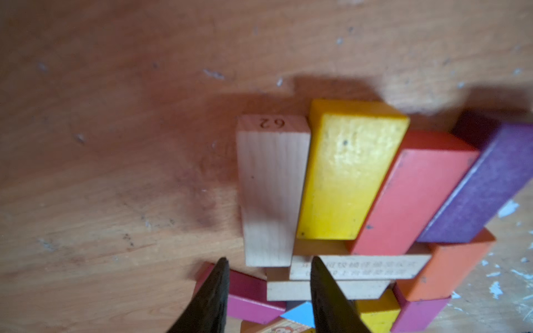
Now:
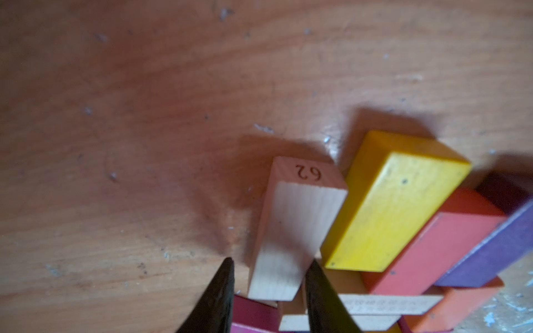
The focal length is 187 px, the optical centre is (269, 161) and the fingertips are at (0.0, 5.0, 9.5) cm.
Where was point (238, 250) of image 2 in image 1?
[216, 215]
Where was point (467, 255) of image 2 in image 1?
[446, 203]
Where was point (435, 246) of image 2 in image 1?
[408, 193]
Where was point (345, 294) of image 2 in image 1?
[325, 255]
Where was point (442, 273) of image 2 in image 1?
[423, 227]
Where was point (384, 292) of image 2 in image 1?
[366, 252]
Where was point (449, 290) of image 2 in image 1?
[436, 247]
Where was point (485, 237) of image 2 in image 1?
[461, 180]
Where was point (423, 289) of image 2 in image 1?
[406, 246]
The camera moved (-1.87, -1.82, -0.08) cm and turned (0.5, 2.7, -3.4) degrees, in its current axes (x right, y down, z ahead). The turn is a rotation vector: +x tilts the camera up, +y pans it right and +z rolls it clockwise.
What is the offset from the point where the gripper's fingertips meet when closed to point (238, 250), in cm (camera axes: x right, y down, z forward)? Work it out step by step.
Match in image 1: (216, 215)
Lens distortion: small
Without the rotation = (216, 215) rotated by (-0.5, -2.7, 3.4) degrees = (203, 214)
Shift in y = 214 - 250 = -36 px
Pixels from centre = 214 - 161 = 53 px
Depth = (focal length * move down - pixels from centre * move ahead) / shift = (187 * (-1.82) - 53 * (-0.08)) / (-36) = (-340.34 - (-4.24)) / (-36) = -336.1 / (-36) = 9.3 cm
Right of the camera ≈ -1.5 cm
Down from the camera ≈ 4.2 cm
From the fingertips = (right, down, depth) - fingertips = (-1.5, 4.2, 9.3) - (0.0, 5.0, 9.5) = (-1.5, -0.8, -0.2) cm
Would the fingertips close on that exact spot? yes
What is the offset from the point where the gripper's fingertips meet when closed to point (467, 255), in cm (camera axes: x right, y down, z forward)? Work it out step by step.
Match in image 1: (446, 203)
Lens distortion: small
Without the rotation = (446, 203) rotated by (-0.5, -2.7, 3.4) degrees = (428, 213)
Shift in y = 213 - 255 = -42 px
Pixels from centre = 213 - 161 = 52 px
Depth = (focal length * move down - pixels from centre * move ahead) / shift = (187 * (-1.82) - 52 * (-0.08)) / (-42) = (-340.34 - (-4.16)) / (-42) = -336.18 / (-42) = 8.0 cm
Right of the camera ≈ 8.5 cm
Down from the camera ≈ 3.8 cm
From the fingertips = (right, down, depth) - fingertips = (8.5, 3.8, 8.0) - (0.0, 5.0, 9.5) = (8.5, -1.2, -1.5) cm
Would the fingertips close on that exact spot? no
